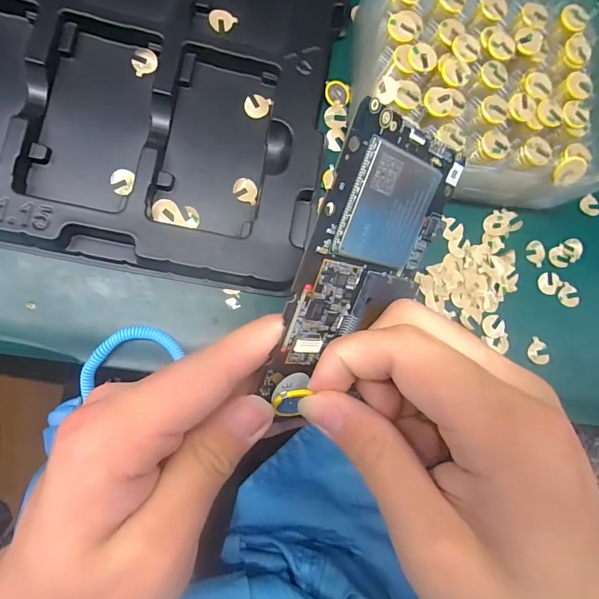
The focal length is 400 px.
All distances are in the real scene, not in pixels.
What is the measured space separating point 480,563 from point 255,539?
10.39 inches

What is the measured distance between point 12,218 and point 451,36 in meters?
0.314

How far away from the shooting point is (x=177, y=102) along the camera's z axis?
28.6 centimetres

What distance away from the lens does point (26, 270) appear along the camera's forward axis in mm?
256

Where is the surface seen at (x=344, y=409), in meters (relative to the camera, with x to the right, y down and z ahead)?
(0.016, 0.042, 0.155)

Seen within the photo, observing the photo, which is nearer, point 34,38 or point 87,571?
point 87,571

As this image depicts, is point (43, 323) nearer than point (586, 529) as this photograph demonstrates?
No

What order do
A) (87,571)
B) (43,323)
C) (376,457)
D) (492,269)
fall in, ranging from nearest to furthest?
(87,571) < (376,457) < (43,323) < (492,269)

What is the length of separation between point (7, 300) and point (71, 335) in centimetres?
4.8

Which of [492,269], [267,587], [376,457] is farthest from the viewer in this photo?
[492,269]

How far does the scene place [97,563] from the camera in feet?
0.385

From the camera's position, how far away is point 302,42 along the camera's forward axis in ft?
1.011

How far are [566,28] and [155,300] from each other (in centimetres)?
35.3

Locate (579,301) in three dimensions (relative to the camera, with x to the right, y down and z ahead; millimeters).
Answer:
(224, 2, 347)

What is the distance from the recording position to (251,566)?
331mm

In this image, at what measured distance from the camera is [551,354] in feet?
1.101

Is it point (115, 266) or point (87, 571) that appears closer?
point (87, 571)

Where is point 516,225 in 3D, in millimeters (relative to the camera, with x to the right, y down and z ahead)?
(171, -59, 340)

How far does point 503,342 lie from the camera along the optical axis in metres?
0.325

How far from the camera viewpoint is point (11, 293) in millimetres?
252

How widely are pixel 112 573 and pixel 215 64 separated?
0.314 meters

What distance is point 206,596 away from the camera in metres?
0.265

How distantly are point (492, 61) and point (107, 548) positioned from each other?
0.353m
